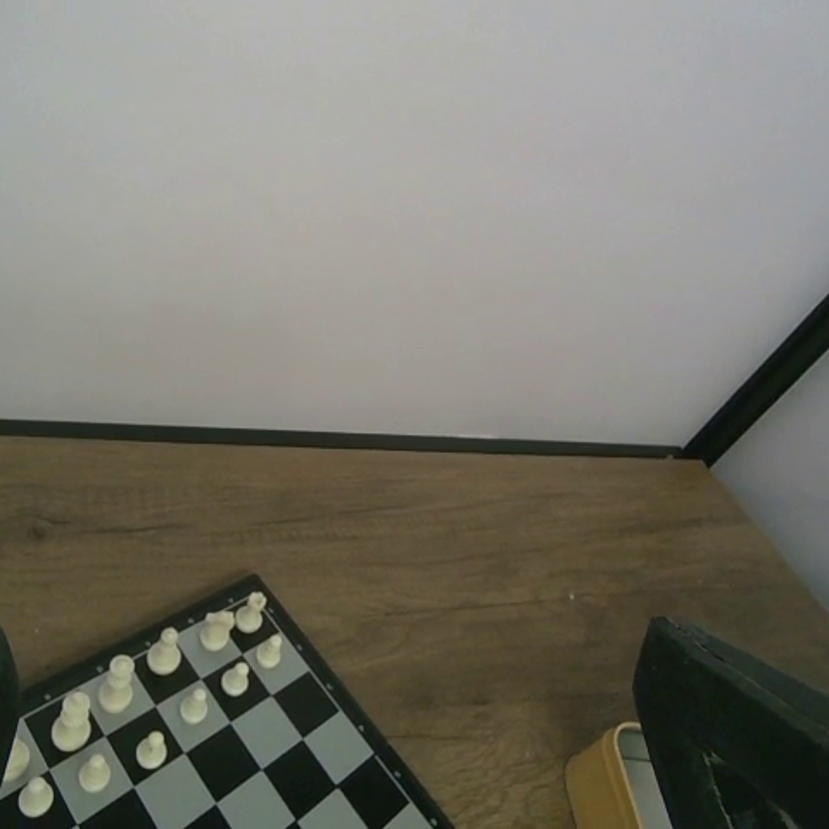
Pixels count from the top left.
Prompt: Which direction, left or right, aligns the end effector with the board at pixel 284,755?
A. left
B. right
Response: A.

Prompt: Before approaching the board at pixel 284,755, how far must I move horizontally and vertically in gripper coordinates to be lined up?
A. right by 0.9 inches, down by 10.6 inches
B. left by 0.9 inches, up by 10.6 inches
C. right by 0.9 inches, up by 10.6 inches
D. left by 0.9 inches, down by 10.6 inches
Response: D.

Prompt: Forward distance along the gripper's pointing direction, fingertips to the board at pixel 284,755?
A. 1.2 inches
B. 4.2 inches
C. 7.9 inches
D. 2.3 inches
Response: C.

